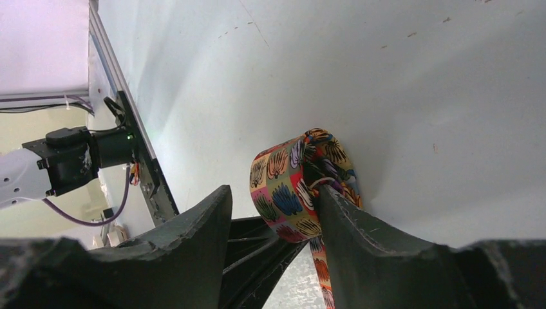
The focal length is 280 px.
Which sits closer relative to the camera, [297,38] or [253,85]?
[297,38]

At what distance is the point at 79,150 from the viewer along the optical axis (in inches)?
16.27

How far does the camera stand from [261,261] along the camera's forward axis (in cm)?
17.3

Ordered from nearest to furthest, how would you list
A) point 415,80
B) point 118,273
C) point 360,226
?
point 118,273 < point 360,226 < point 415,80

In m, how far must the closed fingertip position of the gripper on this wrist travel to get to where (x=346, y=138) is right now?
0.060

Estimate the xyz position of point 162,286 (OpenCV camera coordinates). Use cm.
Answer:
(-2.5, 2.9, 6.0)

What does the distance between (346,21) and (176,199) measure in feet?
1.191

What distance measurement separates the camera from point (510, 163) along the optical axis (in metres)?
0.117

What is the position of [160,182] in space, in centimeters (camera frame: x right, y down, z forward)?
(-18.9, 4.6, 45.6)

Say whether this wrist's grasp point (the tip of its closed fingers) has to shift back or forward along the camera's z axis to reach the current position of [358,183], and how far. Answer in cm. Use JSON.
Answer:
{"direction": "forward", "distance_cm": 2.7}

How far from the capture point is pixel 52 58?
0.632m

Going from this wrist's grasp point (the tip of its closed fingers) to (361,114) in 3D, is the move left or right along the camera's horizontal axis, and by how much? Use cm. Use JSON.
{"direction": "right", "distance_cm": 5.2}

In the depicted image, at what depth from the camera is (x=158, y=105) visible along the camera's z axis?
1.307 ft

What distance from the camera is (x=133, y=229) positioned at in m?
0.680

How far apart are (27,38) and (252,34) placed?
0.616m

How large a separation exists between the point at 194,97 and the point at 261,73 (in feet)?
0.396

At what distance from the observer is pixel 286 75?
203 millimetres

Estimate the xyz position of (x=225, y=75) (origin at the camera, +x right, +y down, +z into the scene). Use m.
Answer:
(-0.047, -0.074, 0.259)

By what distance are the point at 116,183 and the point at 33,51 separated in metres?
0.342

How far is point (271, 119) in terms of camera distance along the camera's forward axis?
0.225m

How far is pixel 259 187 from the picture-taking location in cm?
16.2

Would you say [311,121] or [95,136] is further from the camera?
[95,136]

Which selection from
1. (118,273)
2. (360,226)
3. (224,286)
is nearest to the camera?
(118,273)

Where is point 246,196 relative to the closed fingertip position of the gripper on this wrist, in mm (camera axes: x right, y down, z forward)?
(-28, 24, 128)

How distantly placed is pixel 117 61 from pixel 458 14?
546 mm

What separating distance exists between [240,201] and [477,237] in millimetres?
205
